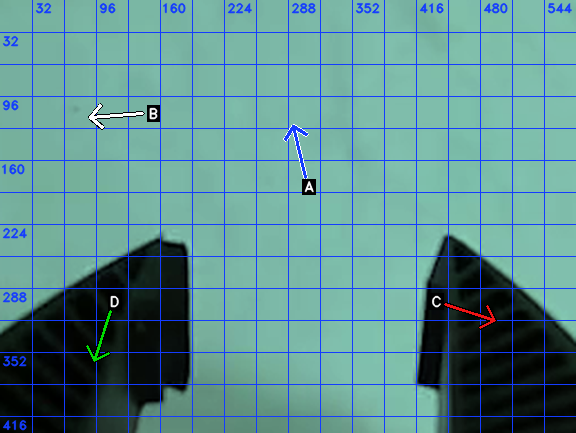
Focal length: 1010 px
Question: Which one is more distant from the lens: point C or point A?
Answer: point A

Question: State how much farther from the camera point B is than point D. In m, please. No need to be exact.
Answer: 0.11 m

